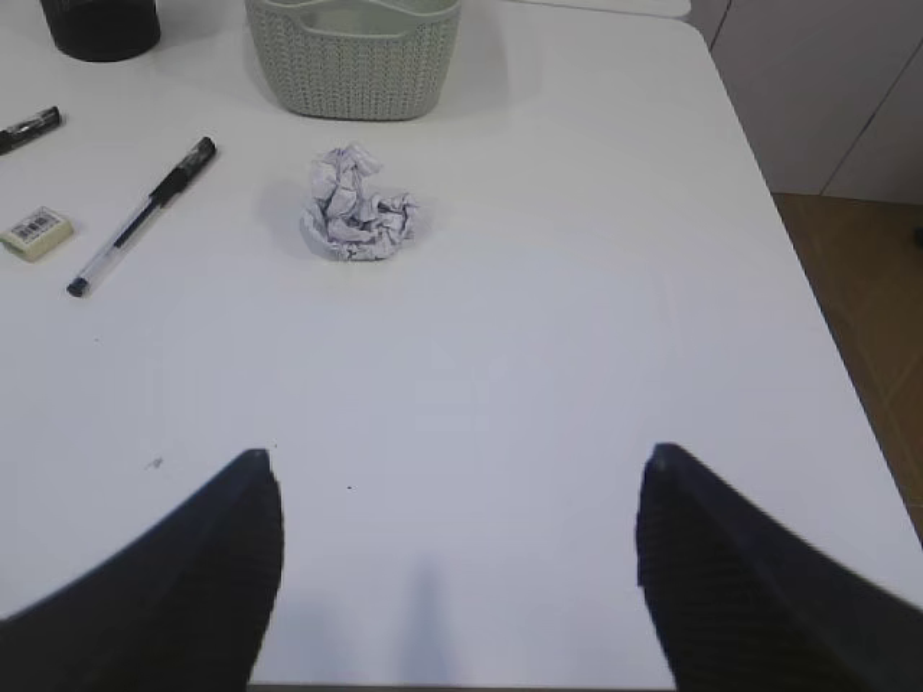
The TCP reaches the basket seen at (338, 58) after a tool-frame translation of 2.9in to the left, 1.4in up and 16.2in forward.
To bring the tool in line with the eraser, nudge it left.
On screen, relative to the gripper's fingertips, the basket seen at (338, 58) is higher.
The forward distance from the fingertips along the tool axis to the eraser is 12.3in.
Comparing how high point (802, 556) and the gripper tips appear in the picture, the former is lower.
